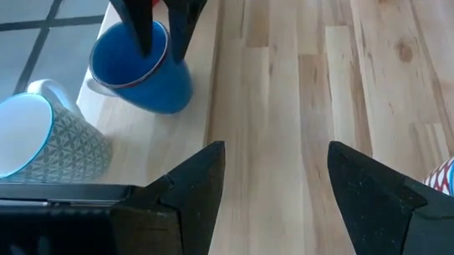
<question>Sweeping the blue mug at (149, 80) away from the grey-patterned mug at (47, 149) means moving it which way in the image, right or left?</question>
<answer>right</answer>
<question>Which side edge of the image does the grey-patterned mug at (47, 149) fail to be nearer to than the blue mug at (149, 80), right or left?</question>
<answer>right</answer>
